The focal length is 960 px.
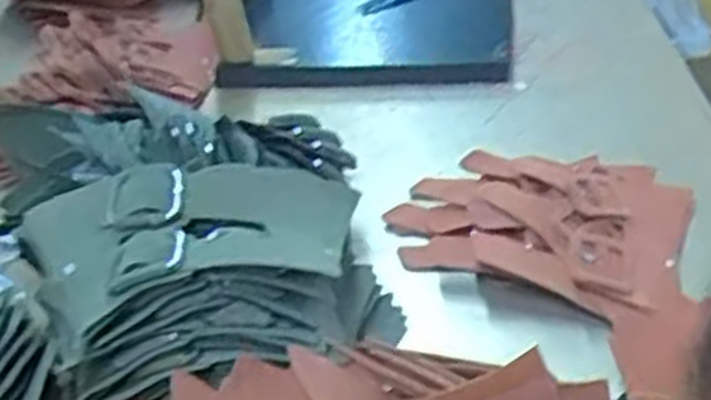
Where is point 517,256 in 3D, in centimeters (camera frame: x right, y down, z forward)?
(12.7, 4.4, 74.6)

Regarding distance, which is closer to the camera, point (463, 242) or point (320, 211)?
point (320, 211)

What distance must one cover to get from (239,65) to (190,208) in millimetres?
446

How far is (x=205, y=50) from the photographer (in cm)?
113.7

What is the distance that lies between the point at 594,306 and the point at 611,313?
1.10 inches

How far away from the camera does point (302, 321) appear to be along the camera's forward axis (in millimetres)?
597

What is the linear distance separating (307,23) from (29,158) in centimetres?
39.1

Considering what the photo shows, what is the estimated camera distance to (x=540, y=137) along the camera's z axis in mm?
944

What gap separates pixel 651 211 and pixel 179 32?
62.1 centimetres

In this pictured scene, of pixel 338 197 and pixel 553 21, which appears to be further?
pixel 553 21

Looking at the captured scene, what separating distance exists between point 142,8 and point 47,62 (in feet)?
0.670

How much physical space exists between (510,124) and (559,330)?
11.65 inches

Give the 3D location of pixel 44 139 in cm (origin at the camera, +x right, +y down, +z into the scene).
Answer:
(-24.2, -4.6, 80.6)

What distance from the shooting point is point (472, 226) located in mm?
788

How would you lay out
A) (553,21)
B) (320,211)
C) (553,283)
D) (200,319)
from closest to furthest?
(200,319)
(320,211)
(553,283)
(553,21)

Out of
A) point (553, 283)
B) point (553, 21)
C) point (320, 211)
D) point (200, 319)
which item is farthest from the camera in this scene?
point (553, 21)

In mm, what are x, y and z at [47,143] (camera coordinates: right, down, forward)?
(-239, -43, 803)

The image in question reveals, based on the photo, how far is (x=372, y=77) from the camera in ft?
3.376

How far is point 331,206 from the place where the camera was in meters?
0.656

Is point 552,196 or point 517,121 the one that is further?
point 517,121

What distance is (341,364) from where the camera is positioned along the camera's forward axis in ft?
1.902

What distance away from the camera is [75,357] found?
57.3cm

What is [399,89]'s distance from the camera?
1011 millimetres
